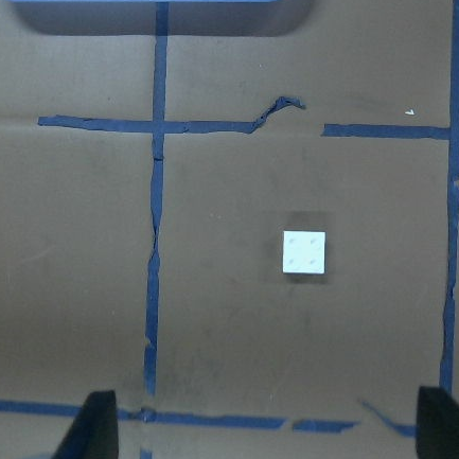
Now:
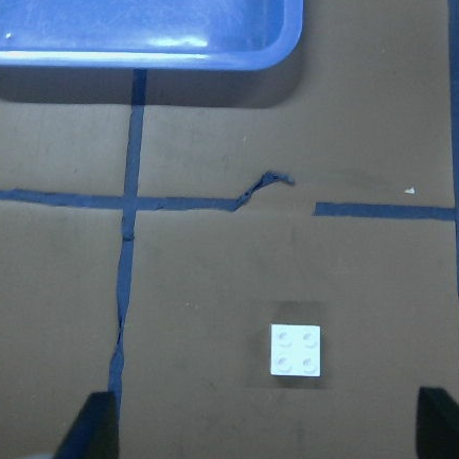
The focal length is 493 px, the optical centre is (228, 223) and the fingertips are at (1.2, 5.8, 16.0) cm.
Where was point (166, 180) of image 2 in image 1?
[190, 106]
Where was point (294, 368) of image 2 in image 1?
[302, 267]
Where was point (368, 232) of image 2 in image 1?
[370, 151]
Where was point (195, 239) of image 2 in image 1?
[217, 158]
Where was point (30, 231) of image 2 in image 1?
[72, 153]
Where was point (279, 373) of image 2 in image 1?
[290, 271]
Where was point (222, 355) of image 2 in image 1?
[241, 257]
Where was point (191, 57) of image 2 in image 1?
out of view
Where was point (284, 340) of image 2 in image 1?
[294, 244]
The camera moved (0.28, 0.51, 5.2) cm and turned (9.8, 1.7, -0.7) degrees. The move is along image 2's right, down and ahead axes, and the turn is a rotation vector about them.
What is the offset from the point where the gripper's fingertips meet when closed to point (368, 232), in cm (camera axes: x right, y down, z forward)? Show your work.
Same point in image 1: (370, 151)
Lens distortion: small
Corrected for the turn = (370, 151) rotated by (-9.8, -1.7, 0.7) degrees = (353, 238)
Shift in x = 353 - 368 = -15 px
Pixels from centre = 353 - 228 = 125 px
Depth = (focal length × move right - pixels from centre × move ahead) / shift = (493 × 0.28 - 125 × 5.2) / (-15) = (138.04 - 650) / (-15) = -511.96 / (-15) = 34.1 cm
Right of the camera = (x - centre x) × depth / focal length = (368 - 228) × 34.1 / 493 = 9.7 cm
Down from the camera = (y - centre y) × depth / focal length = (232 - 223) × 34.1 / 493 = 0.6 cm
From the fingertips = (right, down, depth) - fingertips = (9.7, 0.6, 34.1) - (1.2, 5.8, 16.0) = (8.5, -5.2, 18.1) cm
Between the fingers? no
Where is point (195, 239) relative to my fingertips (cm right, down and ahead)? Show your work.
Same point in image 1: (217, 158)
Lens distortion: small
Corrected for the turn = (217, 158) rotated by (-9.8, -1.7, 0.7) degrees = (203, 242)
Shift in x = 203 - 195 = 8 px, too small to triangulate
Estimated depth ≈ 35.3 cm
Right of the camera = (x - centre x) × depth / focal length = (195 - 228) × 35.3 / 493 = -2.4 cm
Down from the camera = (y - centre y) × depth / focal length = (239 - 223) × 35.3 / 493 = 1.1 cm
From the fingertips = (right, down, depth) - fingertips = (-2.4, 1.1, 35.3) - (1.2, 5.8, 16.0) = (-3.6, -4.7, 19.3) cm
Between the fingers? no
